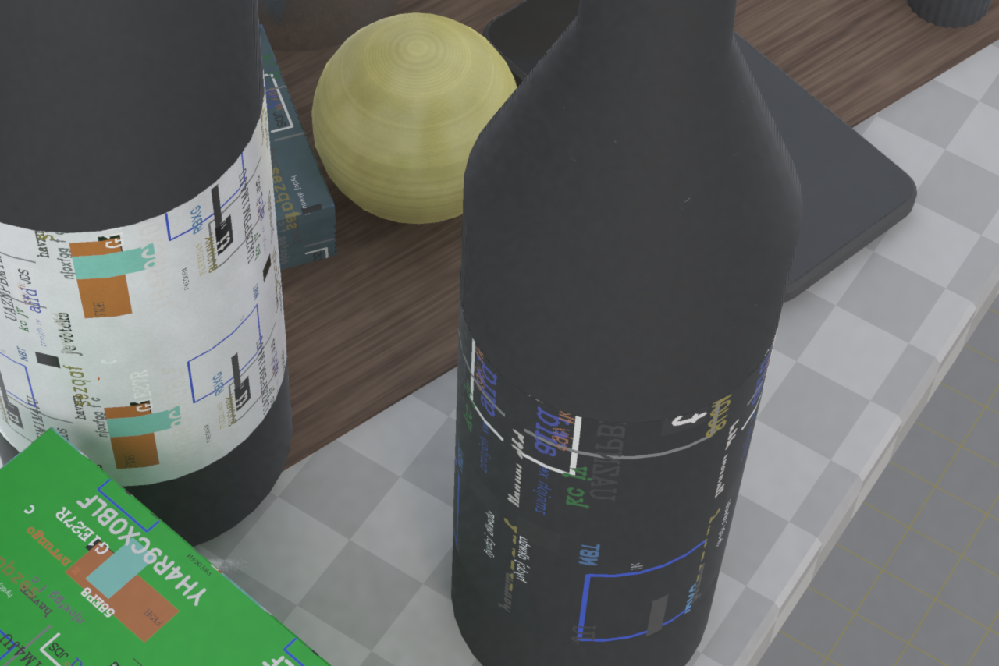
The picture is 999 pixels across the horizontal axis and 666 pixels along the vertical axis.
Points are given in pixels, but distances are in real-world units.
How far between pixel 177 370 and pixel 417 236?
0.519ft

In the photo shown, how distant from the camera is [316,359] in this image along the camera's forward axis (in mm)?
683

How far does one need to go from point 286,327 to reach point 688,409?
222 millimetres

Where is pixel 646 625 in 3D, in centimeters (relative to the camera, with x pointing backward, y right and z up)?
(-58.3, 3.9, -7.8)

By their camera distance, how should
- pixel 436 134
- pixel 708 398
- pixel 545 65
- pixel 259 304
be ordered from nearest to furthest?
pixel 545 65 → pixel 708 398 → pixel 259 304 → pixel 436 134

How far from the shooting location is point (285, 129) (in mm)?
701

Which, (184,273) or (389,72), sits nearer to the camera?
(184,273)

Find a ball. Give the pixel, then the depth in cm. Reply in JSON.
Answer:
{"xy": [407, 114], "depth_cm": 66.4}

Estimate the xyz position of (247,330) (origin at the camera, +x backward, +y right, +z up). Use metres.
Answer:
(-0.582, -0.067, 0.001)

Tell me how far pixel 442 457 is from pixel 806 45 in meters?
0.211

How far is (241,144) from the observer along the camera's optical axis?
52.8 centimetres

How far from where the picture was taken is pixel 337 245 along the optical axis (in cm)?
70.9

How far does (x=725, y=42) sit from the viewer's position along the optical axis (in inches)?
17.20

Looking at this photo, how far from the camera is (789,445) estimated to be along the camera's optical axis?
0.673 m

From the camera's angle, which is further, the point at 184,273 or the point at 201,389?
the point at 201,389

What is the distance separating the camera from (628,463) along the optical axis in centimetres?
51.1

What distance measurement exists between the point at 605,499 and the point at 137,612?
121 millimetres

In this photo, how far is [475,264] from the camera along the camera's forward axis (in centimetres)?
48.6
